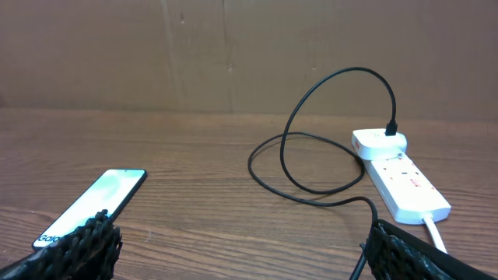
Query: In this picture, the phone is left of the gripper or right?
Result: left
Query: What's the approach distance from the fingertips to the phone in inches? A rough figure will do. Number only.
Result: 9
